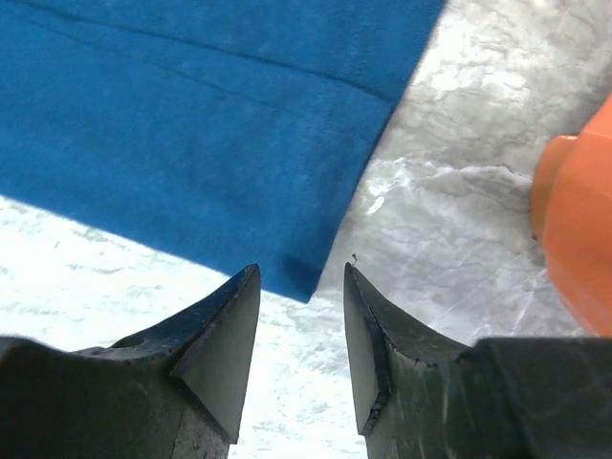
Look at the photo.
Distance from camera: which is greater, the point at x=384, y=291 or the point at x=148, y=157?

point at x=384, y=291

Check which of the point at x=396, y=63 and the point at x=138, y=320 is farther from the camera.

point at x=138, y=320

Distance, the point at x=77, y=20 to the point at x=138, y=320, in centimeters? Number only.

13.9

Please report the distance between the lens and the point at x=497, y=334. [centimeters] Number only.

19.9

Estimate the distance between the camera and the point at x=338, y=371. [centimeters] Number only.

21.1

How far are the point at x=396, y=63 and the point at x=497, y=334 from each other, in centimeters? Number only.

14.8

Give an estimate of the distance between the point at x=384, y=291 and the point at x=148, y=157. [centimeters] Number only.

12.6

Camera-to-point at x=77, y=20 range, in centimeters? Number only.

13.7

